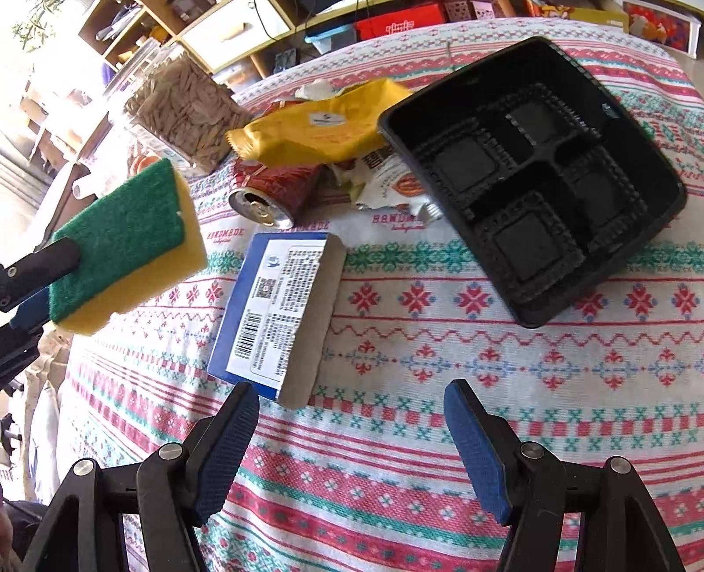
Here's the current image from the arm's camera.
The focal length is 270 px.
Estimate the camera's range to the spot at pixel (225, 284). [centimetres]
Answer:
Its depth is about 21.0 centimetres.
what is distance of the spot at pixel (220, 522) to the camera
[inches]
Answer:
The camera is 5.6 inches from the spot at pixel (220, 522).
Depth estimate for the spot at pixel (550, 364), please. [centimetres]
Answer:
About 10.8 centimetres from the camera.
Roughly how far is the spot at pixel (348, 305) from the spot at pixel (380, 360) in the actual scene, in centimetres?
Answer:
That's roughly 3.6 centimetres.
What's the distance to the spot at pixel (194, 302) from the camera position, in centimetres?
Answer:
I'd estimate 22.0 centimetres.
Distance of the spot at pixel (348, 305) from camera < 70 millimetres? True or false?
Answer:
false
